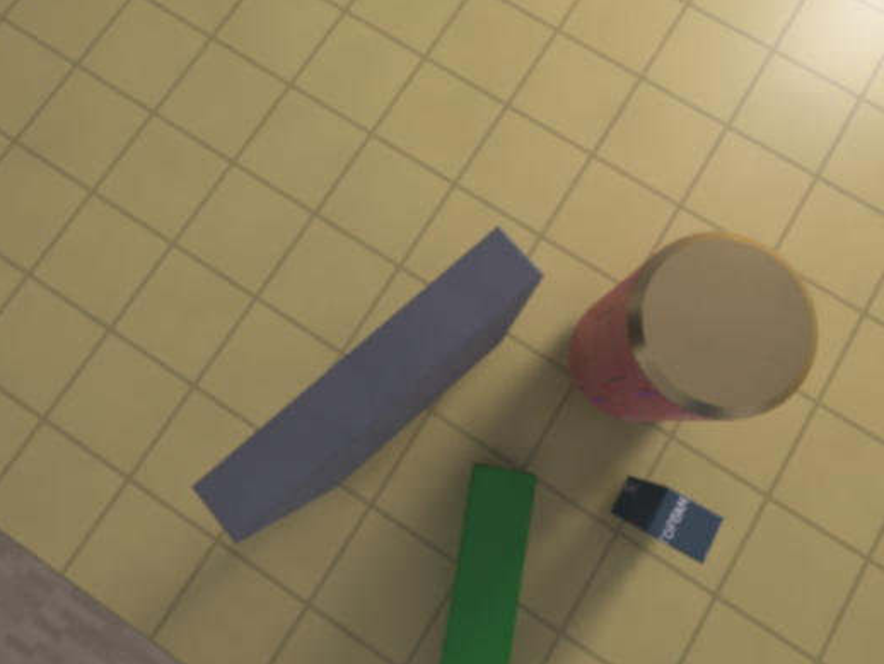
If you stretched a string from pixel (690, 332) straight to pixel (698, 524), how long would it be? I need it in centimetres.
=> 9.5 centimetres.
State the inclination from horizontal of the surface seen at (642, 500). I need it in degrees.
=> 90 degrees.
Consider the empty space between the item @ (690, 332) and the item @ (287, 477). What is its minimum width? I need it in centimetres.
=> 3.5 centimetres.
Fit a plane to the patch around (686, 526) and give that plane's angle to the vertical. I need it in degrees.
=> 90 degrees.
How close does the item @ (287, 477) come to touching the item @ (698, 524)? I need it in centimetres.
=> 9.2 centimetres.
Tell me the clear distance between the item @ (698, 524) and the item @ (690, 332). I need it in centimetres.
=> 2.7 centimetres.
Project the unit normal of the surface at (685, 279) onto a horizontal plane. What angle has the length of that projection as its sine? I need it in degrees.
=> 0 degrees.
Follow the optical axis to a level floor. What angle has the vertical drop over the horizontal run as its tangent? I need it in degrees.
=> 82 degrees.
